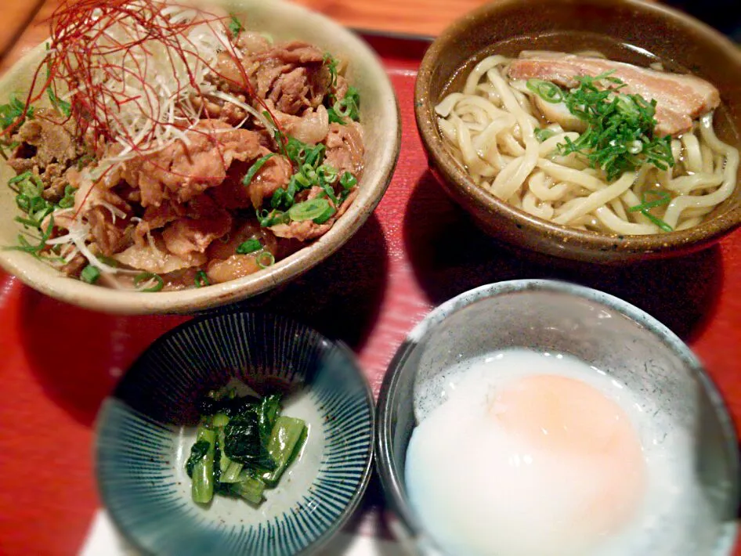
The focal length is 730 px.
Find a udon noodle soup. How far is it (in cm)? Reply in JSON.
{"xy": [590, 140], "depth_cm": 27.3}
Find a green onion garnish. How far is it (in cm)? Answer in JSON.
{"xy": [614, 128], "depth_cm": 27.0}
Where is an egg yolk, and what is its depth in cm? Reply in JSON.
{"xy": [577, 442], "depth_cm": 20.7}
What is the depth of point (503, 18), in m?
0.302
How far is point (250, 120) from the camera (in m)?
0.260
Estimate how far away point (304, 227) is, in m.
0.242
